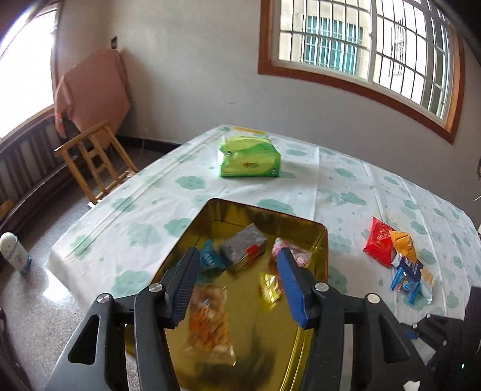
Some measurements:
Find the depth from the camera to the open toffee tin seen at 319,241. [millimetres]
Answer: 245 mm or so.
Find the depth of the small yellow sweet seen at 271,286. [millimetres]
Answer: 201 mm or so.
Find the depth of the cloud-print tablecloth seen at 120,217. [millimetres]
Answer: 302 mm or so.
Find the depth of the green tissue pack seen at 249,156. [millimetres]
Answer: 386 mm or so.
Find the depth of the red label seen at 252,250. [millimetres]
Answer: 232 mm or so.
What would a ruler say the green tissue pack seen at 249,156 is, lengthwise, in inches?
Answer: It's 5.3 in long.
